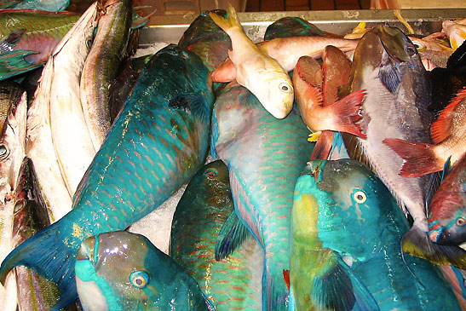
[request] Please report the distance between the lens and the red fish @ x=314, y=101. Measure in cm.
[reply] 98.4
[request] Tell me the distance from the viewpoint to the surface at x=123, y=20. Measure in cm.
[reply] 127.7
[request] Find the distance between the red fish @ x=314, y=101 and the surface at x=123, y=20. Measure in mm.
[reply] 500
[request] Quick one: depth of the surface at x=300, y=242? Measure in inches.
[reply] 33.1
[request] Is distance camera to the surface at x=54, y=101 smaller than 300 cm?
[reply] Yes
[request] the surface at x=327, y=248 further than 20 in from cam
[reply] Yes
